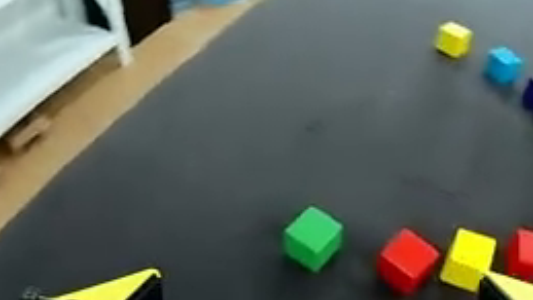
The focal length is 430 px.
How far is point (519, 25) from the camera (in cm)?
61.5
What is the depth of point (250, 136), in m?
0.409
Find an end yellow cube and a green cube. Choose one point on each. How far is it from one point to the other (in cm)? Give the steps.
End yellow cube: pixel (455, 38), depth ≈ 51.6 cm
Green cube: pixel (313, 235), depth ≈ 29.6 cm
Difference in the image plane ≈ 25.3 cm
Depth difference = 51.6 - 29.6 = 22.0 cm
Total distance = √(difference in the image plane² + depth difference²) = √(25.3² + 22.0²) = 33.5 cm
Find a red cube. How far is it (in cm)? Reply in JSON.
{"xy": [406, 259], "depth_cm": 28.3}
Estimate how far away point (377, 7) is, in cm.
62.6
